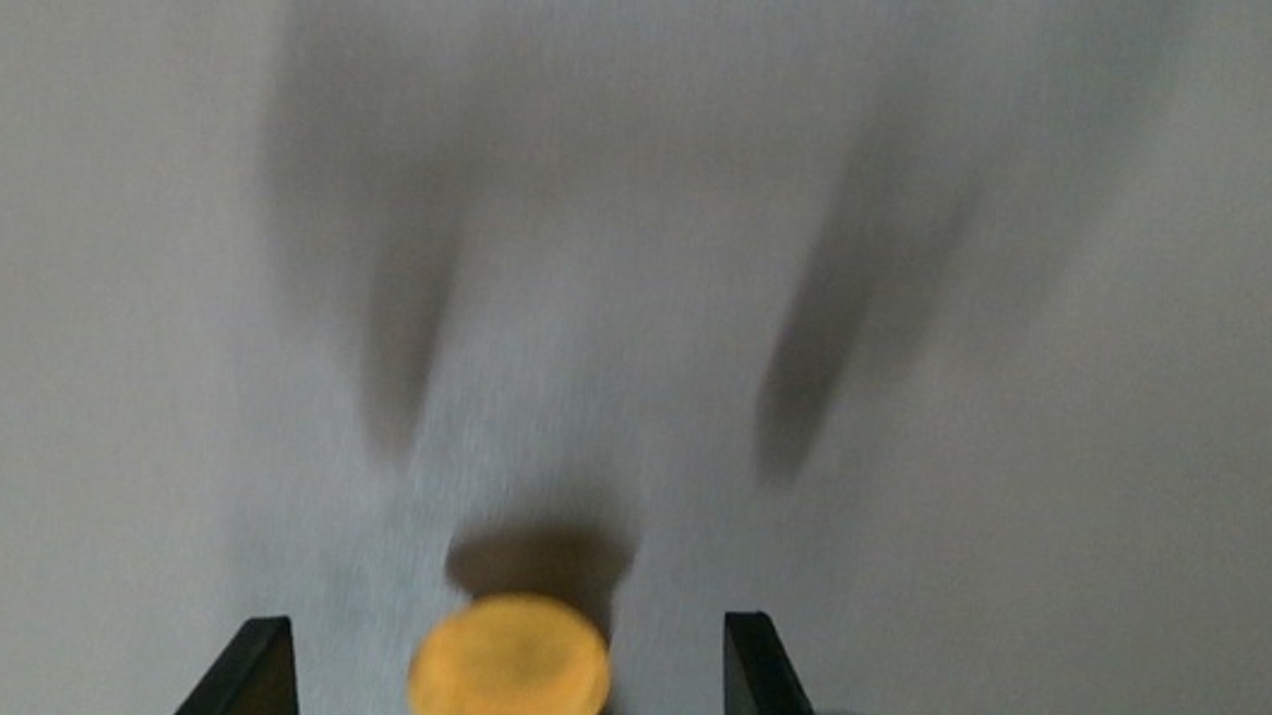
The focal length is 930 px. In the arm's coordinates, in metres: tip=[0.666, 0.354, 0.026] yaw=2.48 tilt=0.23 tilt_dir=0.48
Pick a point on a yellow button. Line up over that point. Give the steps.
Yellow button: at (512, 675)
Spot straight below the gripper: (528, 555)
Error right in the image ≈ -0.001 m
Error up in the image ≈ -0.012 m
Image right, in the arm's axes = (cos(yaw), sin(yaw)) = (cos(2.48), sin(2.48)) = (-0.789, 0.614)
Image up, in the arm's axes = (-sin(yaw), cos(yaw)) = (-0.614, -0.789)
Move = error right × image right + error up × image up = -0.001 × (-0.789, 0.614) + (-0.012) × (-0.614, -0.789) = (0.008, 0.009) m
Target = tip + move = (0.666, 0.354) + (0.008, 0.009) = (0.674, 0.363) m
Distance to move = √(0.008² + 0.009²) = 0.012 m
Lined up already (within 0.02 m)? 0.012 < 0.02, so yes
